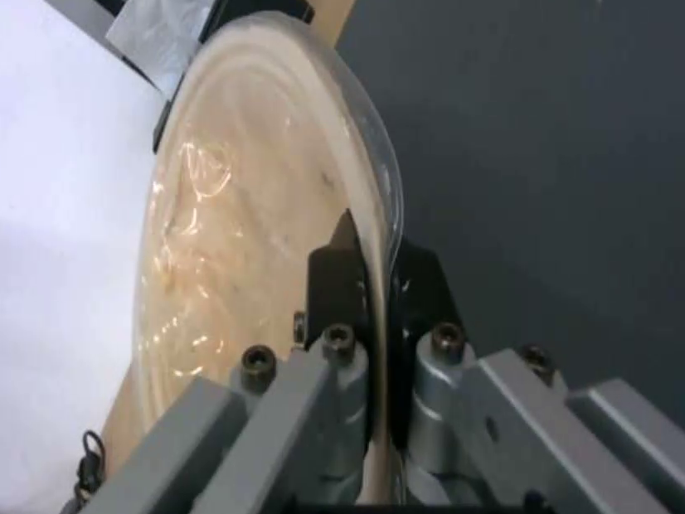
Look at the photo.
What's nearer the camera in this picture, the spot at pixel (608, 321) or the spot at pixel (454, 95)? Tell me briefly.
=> The spot at pixel (608, 321), I think.
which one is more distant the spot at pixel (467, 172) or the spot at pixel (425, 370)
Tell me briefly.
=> The spot at pixel (467, 172) is more distant.
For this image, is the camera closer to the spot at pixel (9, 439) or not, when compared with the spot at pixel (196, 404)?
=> No
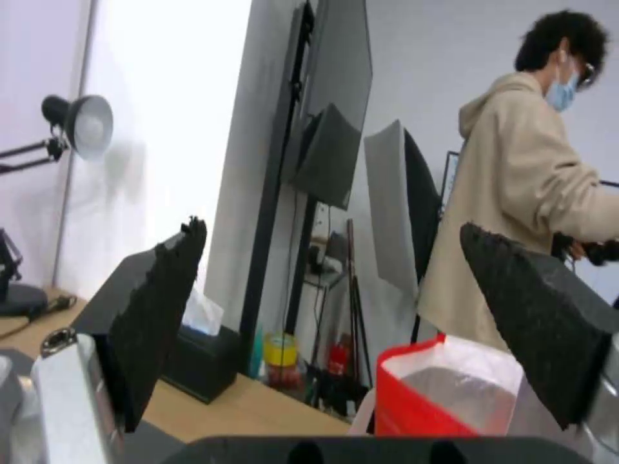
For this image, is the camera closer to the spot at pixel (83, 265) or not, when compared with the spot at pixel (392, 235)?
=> Yes
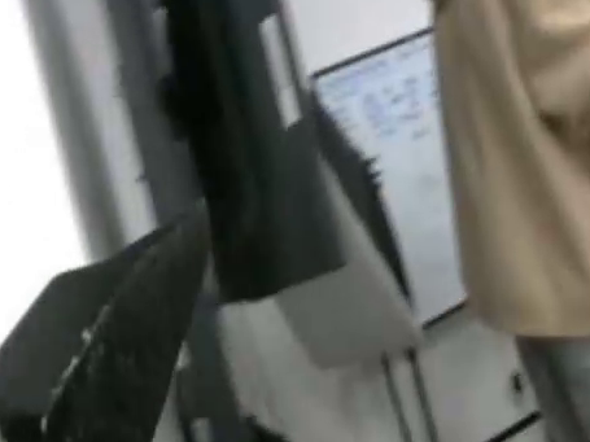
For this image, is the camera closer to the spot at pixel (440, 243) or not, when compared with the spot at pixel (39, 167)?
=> No
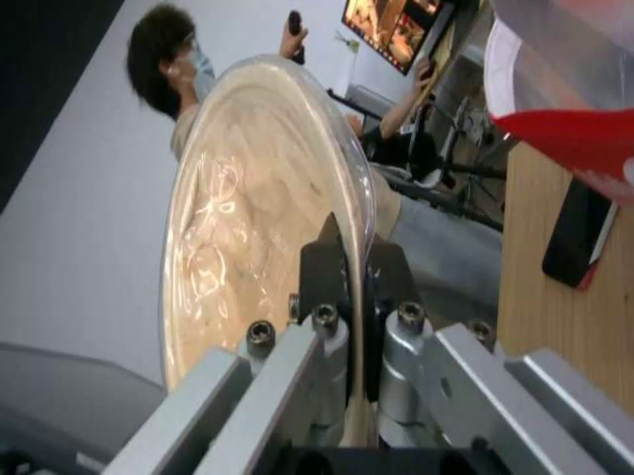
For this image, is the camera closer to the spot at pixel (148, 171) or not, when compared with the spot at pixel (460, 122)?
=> No
